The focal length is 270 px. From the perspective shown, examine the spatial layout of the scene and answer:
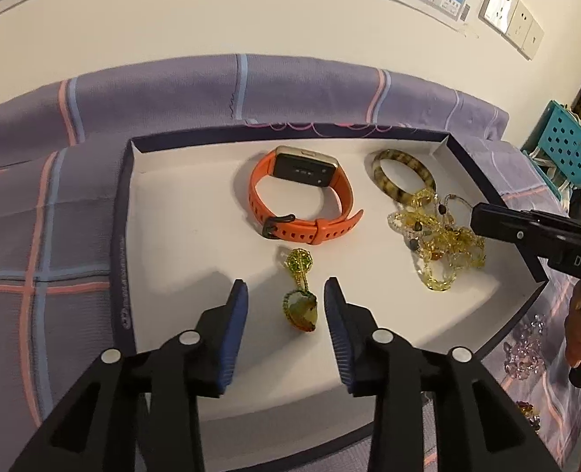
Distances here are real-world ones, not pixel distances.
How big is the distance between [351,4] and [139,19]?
20.4 cm

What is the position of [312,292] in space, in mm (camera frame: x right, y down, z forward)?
(12, 31, 144)

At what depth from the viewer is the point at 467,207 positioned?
22.0 centimetres

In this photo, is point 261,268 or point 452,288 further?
point 452,288

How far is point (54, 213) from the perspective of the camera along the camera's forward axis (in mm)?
126

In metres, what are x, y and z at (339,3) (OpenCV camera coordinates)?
(0.051, -0.229, 0.190)

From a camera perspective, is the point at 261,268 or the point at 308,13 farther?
the point at 308,13

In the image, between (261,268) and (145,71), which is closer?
(261,268)

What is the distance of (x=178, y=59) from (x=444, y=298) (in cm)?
28.7

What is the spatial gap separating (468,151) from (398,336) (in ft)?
1.035

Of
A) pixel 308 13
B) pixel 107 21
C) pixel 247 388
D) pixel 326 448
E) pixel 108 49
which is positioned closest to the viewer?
pixel 326 448

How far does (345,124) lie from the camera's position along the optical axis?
19.3cm

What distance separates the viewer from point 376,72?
260 millimetres

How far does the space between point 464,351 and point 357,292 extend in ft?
0.280

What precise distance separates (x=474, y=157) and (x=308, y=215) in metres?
0.264

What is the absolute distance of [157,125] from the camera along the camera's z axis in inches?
8.33

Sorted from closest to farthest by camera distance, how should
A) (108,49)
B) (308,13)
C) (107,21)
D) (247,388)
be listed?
(247,388) → (107,21) → (108,49) → (308,13)

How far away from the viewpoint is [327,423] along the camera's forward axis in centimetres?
10.7

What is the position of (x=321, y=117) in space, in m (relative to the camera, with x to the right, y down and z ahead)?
(0.035, -0.129, 0.274)

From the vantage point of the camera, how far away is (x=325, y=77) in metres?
0.241

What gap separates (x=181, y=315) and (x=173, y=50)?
22.0 centimetres

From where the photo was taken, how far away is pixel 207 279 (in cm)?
13.5

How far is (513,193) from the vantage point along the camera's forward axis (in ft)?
0.864
